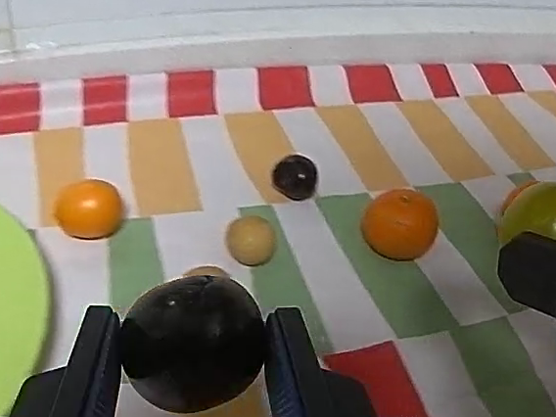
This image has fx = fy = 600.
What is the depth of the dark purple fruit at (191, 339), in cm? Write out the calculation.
Real span ≈ 2.7 cm
Edges: (171, 280), (214, 406)
Span in the image = sqrt((214 - 171)^2 + (406 - 280)^2) = 133 px
Depth = focal length * real span / span in the image = 600 * 2.7 / 133 = 12.2 cm
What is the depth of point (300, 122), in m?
0.44
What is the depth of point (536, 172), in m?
0.39
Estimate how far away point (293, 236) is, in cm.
33.6
